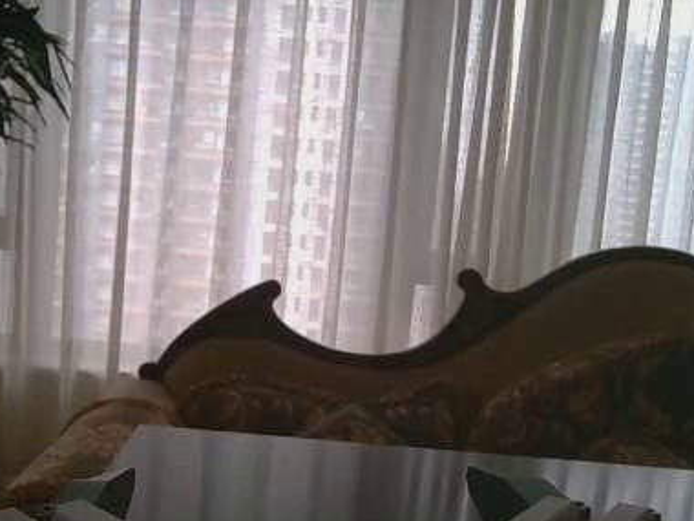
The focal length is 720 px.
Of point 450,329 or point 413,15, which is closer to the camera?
point 450,329

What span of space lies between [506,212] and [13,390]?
1.87 metres

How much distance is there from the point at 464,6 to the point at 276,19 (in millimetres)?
650

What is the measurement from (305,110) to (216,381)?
45.63 inches

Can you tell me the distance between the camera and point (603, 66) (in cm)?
269.7

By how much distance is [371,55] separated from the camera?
2.56 m

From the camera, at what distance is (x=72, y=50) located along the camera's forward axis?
95.07 inches

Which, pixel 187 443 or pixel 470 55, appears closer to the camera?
pixel 187 443

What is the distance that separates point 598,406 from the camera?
1786mm

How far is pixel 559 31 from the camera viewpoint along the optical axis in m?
2.67

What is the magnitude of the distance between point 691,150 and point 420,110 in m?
0.98

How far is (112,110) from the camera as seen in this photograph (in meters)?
2.45

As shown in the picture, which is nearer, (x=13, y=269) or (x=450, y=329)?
(x=450, y=329)

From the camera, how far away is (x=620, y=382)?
1.80 m

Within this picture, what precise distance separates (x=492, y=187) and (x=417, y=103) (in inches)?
15.62

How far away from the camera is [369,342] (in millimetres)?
2587

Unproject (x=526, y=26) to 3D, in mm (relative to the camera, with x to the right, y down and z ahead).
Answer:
(615, -810, 2659)

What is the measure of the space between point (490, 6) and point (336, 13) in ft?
1.75

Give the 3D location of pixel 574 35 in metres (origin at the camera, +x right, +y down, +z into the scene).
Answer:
(0.783, -0.780, 2.682)

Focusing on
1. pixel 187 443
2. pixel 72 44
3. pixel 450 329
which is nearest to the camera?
pixel 187 443

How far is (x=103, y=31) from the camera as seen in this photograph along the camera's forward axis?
244.2 cm

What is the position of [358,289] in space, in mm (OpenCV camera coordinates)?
(34, 106, 2578)

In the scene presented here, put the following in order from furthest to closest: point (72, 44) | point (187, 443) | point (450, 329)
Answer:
point (72, 44) → point (450, 329) → point (187, 443)
